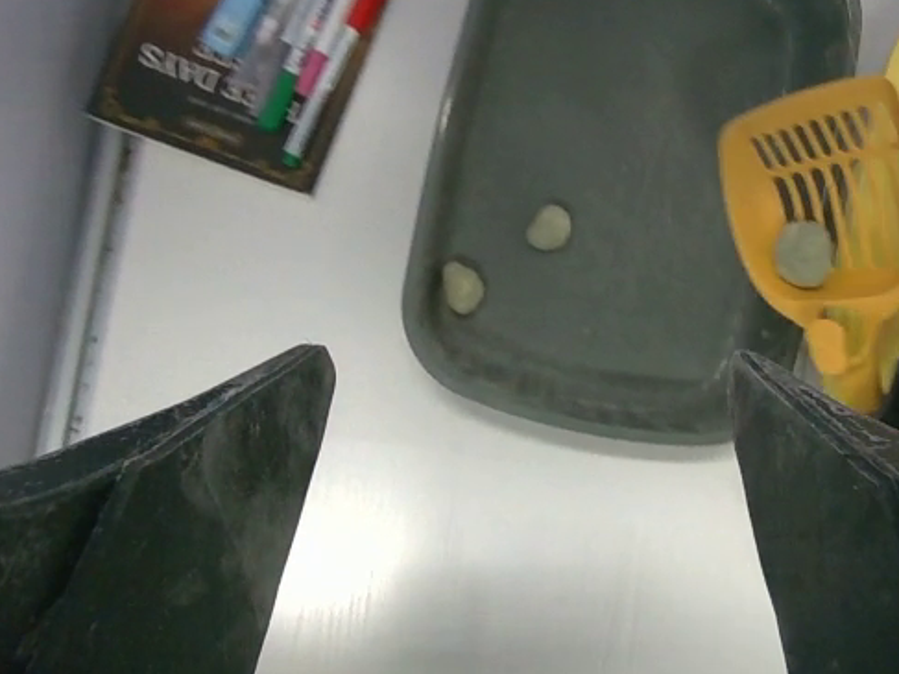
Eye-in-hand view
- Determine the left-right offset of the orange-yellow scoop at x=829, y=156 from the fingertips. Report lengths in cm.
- That's 13.4 cm to the right.
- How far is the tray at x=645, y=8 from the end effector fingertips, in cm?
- 43.8 cm.
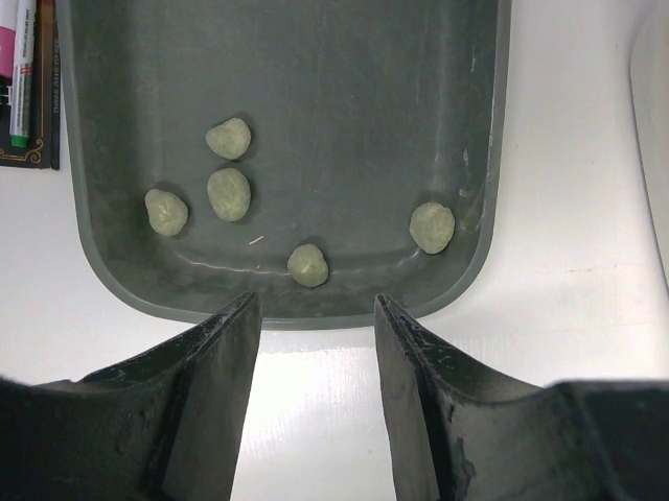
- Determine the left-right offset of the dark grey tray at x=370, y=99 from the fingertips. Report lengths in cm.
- That's 2.3 cm to the right.
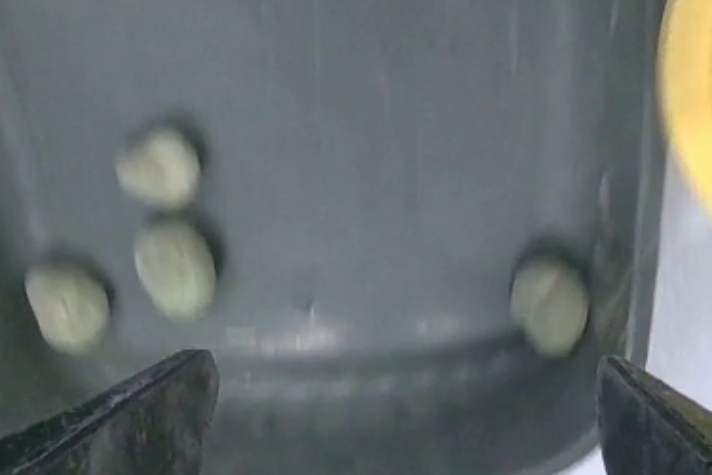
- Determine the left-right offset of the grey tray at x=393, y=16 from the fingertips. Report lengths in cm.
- That's 1.8 cm to the left.
